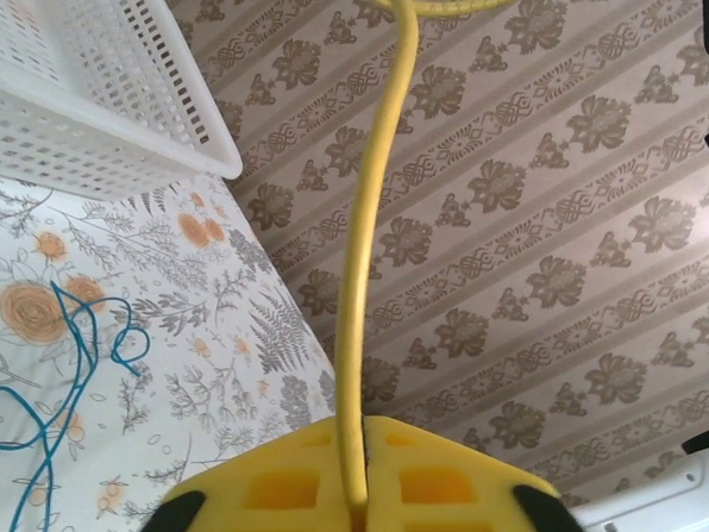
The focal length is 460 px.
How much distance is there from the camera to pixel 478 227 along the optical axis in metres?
0.590

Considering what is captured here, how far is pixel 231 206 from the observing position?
0.584 meters

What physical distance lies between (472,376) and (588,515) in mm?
294

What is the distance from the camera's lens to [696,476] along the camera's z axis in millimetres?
341

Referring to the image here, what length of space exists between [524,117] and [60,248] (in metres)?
0.510

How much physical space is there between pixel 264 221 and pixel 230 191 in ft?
0.226

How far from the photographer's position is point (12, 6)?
0.397 metres

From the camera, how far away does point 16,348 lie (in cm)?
24.5

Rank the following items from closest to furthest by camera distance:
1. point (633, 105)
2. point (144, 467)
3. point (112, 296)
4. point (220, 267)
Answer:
point (144, 467) → point (112, 296) → point (220, 267) → point (633, 105)

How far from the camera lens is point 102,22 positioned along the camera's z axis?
1.374 feet

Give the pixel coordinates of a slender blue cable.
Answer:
(57,419)

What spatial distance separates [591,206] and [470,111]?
187mm

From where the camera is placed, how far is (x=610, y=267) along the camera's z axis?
22.09 inches

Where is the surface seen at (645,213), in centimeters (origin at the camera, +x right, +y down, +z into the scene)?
(34.4, -6.2, 54.8)

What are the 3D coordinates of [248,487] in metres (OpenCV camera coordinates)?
(-0.015, 0.032, 0.065)

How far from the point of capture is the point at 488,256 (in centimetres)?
59.1

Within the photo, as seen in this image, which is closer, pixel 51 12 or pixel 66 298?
pixel 66 298
